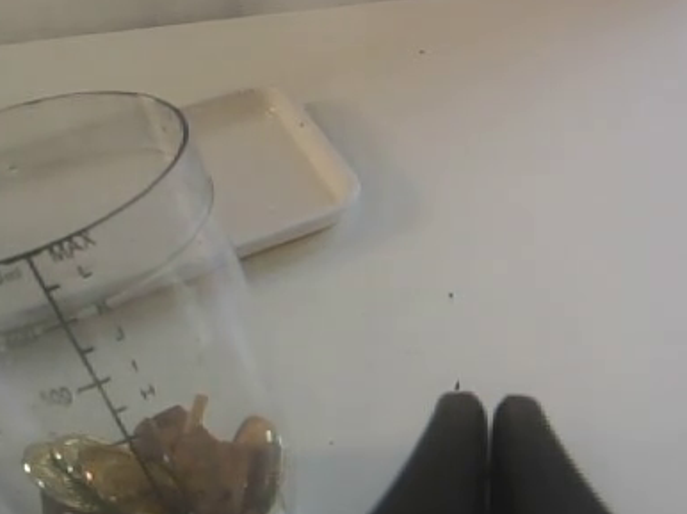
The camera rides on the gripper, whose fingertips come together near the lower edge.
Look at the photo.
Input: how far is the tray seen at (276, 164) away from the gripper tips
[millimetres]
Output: 433
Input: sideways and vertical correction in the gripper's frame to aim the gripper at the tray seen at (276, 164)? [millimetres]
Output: 117 to the left and 63 down
